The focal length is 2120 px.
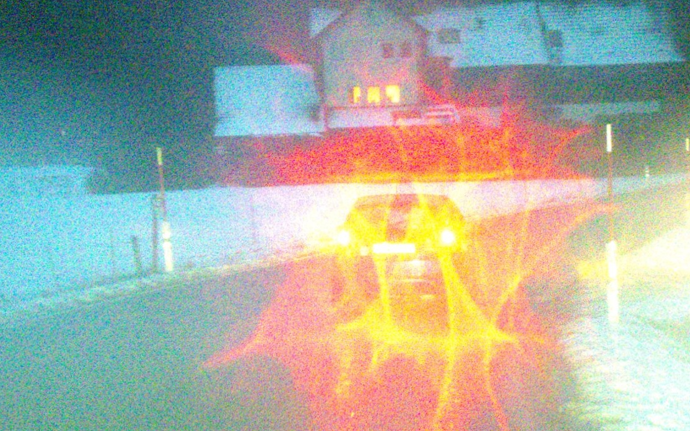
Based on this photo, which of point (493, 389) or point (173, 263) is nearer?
point (493, 389)

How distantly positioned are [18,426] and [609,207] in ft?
36.9

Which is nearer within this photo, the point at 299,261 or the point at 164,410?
the point at 164,410

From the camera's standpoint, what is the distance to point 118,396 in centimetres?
1675

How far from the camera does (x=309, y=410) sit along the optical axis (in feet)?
51.2

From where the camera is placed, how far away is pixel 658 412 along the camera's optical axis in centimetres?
1546

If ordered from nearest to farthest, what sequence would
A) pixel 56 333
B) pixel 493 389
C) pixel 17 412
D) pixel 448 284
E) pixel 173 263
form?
pixel 17 412, pixel 493 389, pixel 56 333, pixel 448 284, pixel 173 263

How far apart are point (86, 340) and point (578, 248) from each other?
19.4ft

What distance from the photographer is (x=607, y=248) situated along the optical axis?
79.3ft

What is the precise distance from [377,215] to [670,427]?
11198mm

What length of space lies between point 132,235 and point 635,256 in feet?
46.8

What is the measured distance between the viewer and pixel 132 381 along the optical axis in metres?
17.6

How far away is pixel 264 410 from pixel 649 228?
9205 mm

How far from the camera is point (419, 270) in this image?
25444mm

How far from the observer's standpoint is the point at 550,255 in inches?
957

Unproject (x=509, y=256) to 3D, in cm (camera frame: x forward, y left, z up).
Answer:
(2531, -195, -48)

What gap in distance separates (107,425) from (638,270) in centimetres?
1089

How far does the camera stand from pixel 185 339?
877 inches

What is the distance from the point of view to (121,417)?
587 inches

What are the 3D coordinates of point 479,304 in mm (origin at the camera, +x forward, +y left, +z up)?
(25409, -1600, -1057)

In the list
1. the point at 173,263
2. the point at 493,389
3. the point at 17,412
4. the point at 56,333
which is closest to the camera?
the point at 17,412

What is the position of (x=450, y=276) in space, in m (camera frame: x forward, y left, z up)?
(25.49, -1.27, -0.73)

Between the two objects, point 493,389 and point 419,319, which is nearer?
point 493,389
